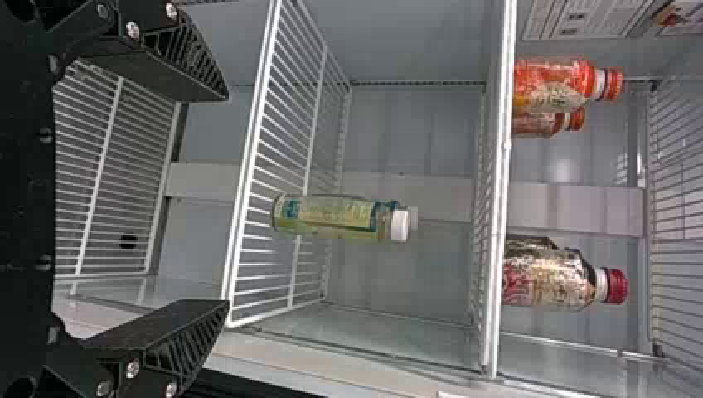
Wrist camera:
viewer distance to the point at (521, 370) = 37.7 cm
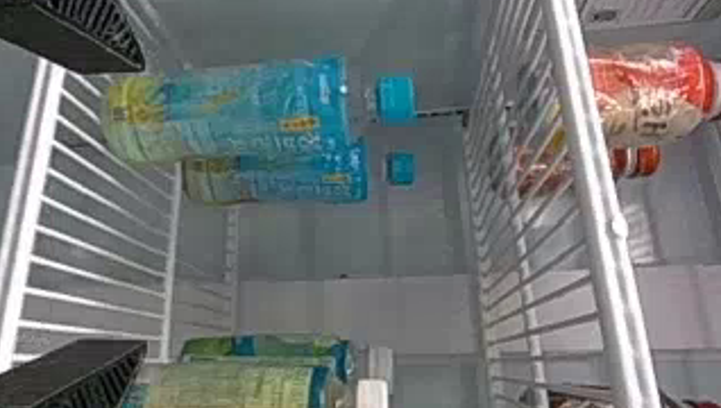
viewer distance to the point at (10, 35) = 13.0 cm
